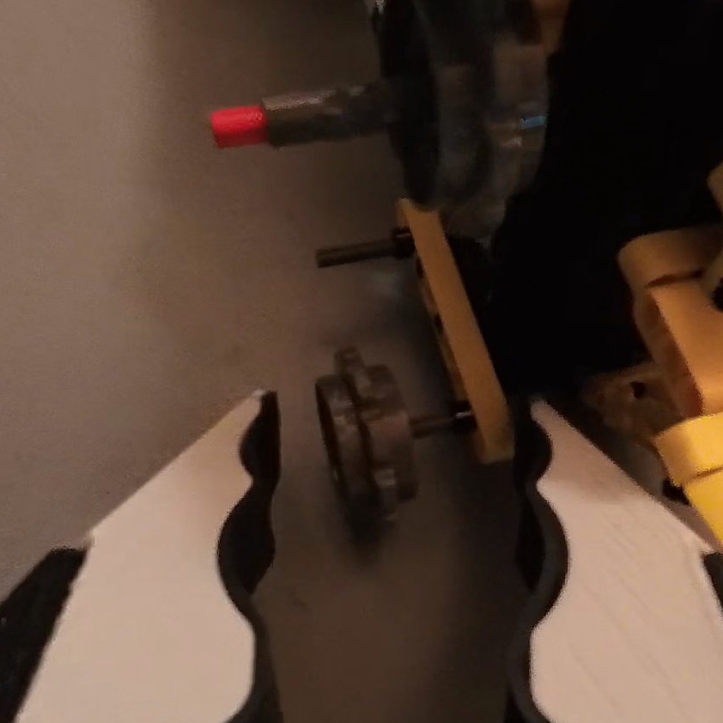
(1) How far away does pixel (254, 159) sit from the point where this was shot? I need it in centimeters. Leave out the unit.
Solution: 21.8
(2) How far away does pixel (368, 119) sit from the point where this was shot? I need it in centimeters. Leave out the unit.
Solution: 10.3
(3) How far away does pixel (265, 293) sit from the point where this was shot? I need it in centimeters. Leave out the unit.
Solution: 19.6
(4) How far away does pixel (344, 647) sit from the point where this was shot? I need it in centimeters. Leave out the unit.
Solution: 14.9
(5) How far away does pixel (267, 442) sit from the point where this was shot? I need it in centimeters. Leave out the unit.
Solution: 12.5
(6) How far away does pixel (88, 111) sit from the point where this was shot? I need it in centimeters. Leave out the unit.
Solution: 22.6
